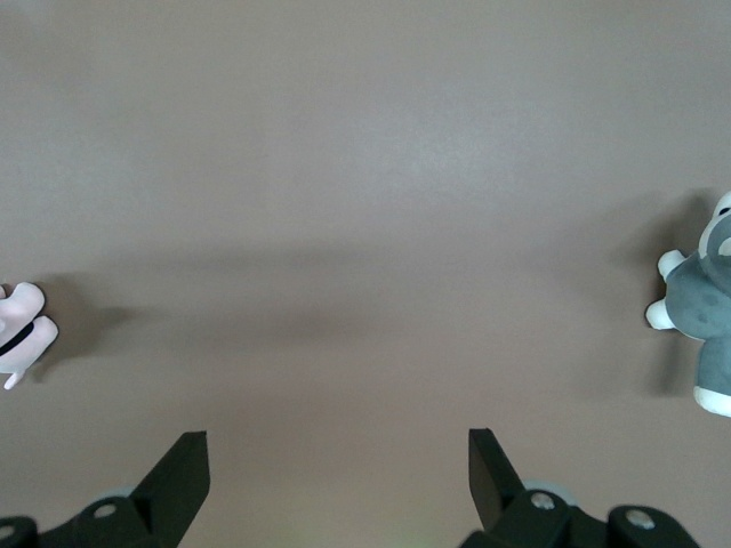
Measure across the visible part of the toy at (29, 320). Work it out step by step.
Actual size ≈ 11.5 cm
Endpoints: (29, 283), (29, 367)
Size in the image = 367 − 283 = 84 px
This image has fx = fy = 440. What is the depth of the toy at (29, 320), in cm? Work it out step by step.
Depth = focal length × actual size / size in the image = 440 × 11.5 / 84 = 60.2 cm
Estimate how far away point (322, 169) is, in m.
0.589
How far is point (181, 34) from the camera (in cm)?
56.1
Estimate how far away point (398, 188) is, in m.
0.592
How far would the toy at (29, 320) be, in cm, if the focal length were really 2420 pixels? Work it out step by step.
Depth = focal length × actual size / size in the image = 2420 × 11.5 / 84 = 331.3 cm
